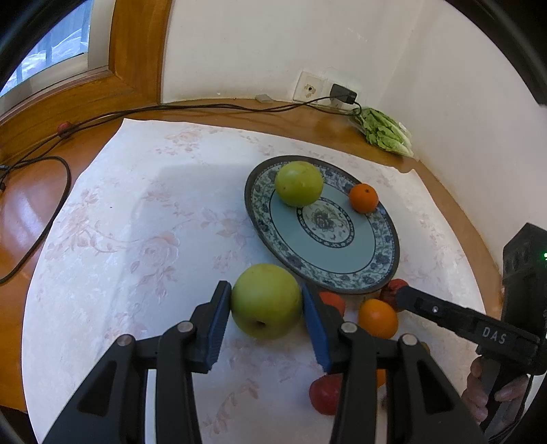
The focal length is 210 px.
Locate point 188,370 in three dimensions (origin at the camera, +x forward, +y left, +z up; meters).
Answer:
(0.061, 0.028, -0.050)

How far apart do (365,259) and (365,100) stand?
0.671 m

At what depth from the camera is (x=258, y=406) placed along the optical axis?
99 mm

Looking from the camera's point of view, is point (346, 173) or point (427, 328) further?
point (346, 173)

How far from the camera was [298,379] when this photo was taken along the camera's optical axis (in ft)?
0.378

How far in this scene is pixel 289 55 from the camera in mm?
354

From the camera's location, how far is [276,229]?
181mm

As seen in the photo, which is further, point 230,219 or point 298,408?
point 230,219

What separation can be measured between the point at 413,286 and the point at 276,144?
271 mm

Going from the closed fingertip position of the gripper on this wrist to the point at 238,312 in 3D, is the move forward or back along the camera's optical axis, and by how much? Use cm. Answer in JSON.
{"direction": "back", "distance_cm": 2.3}

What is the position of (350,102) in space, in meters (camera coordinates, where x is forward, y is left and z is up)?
(0.463, -0.237, 0.363)

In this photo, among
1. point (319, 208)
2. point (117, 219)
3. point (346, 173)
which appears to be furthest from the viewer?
point (346, 173)

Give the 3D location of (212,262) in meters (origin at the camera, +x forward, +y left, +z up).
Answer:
(0.153, 0.040, -0.022)

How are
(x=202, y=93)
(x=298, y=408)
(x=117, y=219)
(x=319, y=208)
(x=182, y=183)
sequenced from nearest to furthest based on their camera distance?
(x=298, y=408) < (x=117, y=219) < (x=182, y=183) < (x=319, y=208) < (x=202, y=93)

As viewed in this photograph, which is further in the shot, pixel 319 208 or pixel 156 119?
pixel 156 119

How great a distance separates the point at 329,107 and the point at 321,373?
2.130ft

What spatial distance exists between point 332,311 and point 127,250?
0.484 feet

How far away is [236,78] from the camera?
358 millimetres

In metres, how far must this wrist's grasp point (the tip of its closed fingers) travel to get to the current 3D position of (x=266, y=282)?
0.025

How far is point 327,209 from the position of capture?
0.719ft

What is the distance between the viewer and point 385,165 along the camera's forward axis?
38.4cm

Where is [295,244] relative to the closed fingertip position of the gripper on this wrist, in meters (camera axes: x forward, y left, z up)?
(0.048, -0.027, 0.026)

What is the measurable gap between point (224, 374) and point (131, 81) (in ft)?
1.415

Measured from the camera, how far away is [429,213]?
30.5 centimetres

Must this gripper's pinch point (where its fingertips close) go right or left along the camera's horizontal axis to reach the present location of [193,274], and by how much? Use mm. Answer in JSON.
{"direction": "left", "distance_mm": 51}

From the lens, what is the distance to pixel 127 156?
0.198 metres
